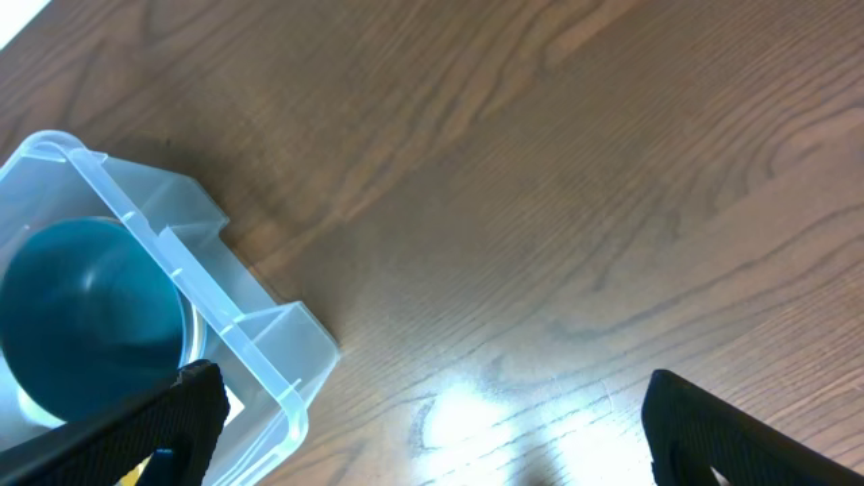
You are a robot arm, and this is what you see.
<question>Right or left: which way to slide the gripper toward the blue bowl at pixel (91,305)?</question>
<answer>Looks like left.</answer>
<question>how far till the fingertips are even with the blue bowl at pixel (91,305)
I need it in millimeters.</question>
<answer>268 mm in the pointing direction.</answer>
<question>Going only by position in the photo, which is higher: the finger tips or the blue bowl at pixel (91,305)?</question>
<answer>In the photo, the blue bowl at pixel (91,305) appears higher than the finger tips.</answer>
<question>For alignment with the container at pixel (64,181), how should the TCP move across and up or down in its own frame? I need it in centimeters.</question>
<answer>It's 27.5 cm to the left and 2.3 cm down in the gripper's frame.</answer>
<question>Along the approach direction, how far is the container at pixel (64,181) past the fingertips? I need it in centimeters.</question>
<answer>It's 24.1 cm.</answer>
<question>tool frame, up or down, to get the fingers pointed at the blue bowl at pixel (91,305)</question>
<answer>In the gripper's frame, pointing straight at the blue bowl at pixel (91,305) requires the gripper to move down.</answer>
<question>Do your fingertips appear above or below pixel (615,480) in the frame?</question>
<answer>The fingertips appear above pixel (615,480) in the frame.</answer>
